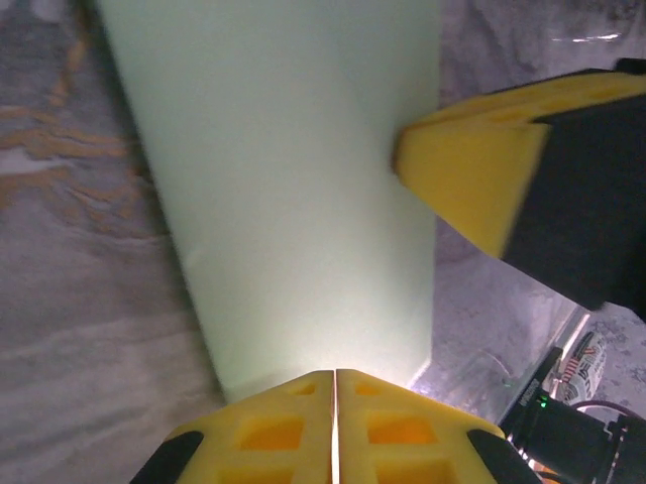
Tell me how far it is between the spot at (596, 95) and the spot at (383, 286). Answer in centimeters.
About 8.0 centimeters apart.
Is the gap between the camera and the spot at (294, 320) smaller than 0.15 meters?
Yes.
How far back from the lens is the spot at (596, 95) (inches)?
Looks like 3.9 inches.
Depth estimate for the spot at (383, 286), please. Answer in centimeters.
Its depth is about 13.5 centimeters.
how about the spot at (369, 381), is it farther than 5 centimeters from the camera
Yes.
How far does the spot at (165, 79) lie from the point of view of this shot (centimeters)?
I'd say 6.6 centimeters.
